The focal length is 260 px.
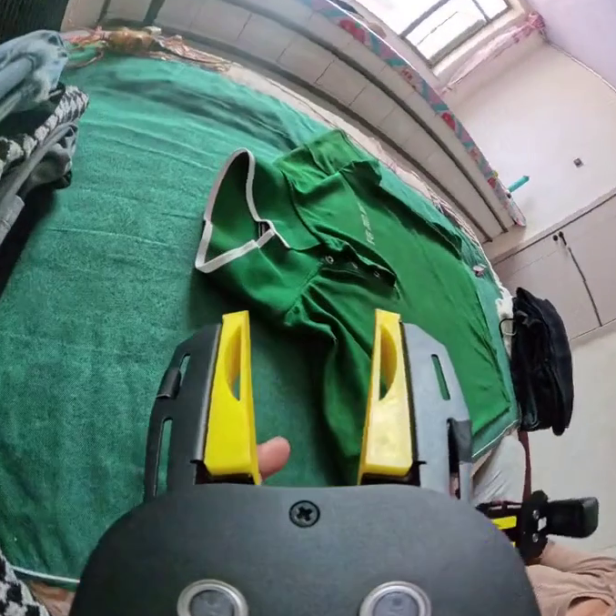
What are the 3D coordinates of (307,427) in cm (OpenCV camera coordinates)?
(-0.1, 11.6, 23.4)

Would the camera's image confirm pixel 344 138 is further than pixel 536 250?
No

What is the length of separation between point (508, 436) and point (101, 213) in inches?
40.66

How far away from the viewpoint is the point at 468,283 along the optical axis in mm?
795

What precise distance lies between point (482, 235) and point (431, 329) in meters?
2.939

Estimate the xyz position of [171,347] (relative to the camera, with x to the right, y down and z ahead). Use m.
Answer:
(-0.117, 0.032, 0.200)

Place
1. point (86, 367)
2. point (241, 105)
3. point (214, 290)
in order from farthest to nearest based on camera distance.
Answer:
point (241, 105) > point (214, 290) > point (86, 367)

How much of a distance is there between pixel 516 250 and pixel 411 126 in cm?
208.1

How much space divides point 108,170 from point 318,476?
41.0 centimetres

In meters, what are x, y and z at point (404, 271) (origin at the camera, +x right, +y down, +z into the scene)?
(0.204, -0.078, 0.518)

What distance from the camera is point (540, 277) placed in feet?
7.005

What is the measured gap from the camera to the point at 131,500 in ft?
0.417

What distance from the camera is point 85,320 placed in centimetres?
16.3

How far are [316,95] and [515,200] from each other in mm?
2759

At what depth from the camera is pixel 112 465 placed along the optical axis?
13.1cm

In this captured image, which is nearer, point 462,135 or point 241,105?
point 241,105

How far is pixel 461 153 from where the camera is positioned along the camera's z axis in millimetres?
1564

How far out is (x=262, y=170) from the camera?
0.323 meters

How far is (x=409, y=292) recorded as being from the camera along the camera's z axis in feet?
1.624

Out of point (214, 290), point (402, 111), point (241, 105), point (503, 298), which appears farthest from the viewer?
point (402, 111)

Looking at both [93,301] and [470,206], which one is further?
[470,206]

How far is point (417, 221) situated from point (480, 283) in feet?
1.738

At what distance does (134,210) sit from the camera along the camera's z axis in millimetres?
230
